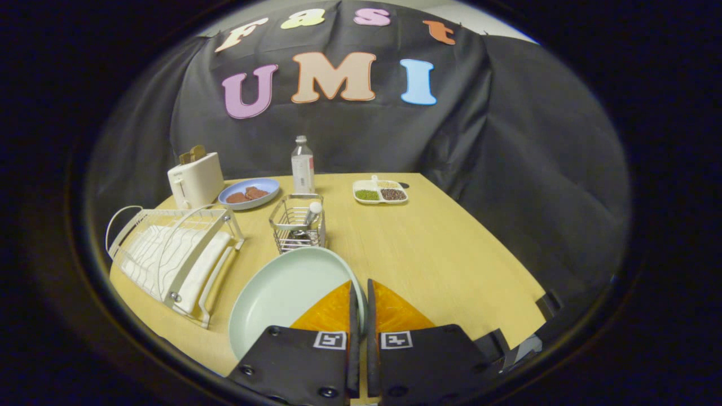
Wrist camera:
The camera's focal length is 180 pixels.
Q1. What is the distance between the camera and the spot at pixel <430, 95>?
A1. About 658 mm.

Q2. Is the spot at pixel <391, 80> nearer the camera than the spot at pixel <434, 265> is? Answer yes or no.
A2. No.

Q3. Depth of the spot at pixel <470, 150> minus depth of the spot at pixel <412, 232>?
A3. About 395 mm.

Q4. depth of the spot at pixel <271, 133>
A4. About 681 mm.

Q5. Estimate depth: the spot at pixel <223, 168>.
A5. About 713 mm.

